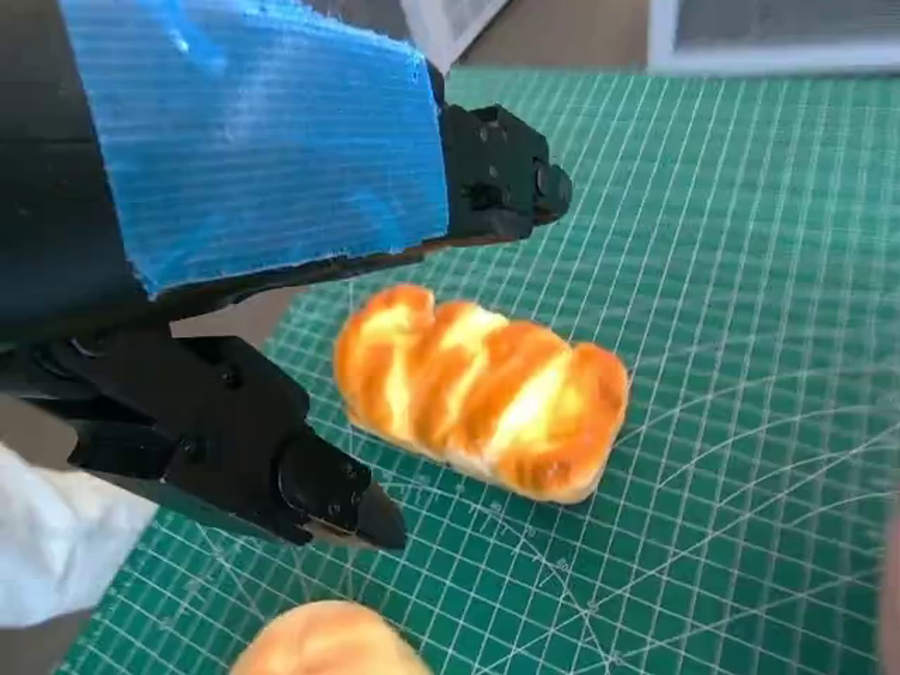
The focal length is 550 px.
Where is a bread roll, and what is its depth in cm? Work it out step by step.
Position in the image: (476, 390)
Endpoints: (338, 340), (613, 439)
Span in pixels = √((613 - 338)² + (439 - 340)²) = 292 px
Physical span ≈ 10.0 cm
Distance from the camera = focal length × physical span / span in pixels = 550 × 10.0 / 292 = 18.8 cm
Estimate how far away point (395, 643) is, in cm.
16.4
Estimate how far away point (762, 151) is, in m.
0.261
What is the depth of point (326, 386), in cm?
25.7
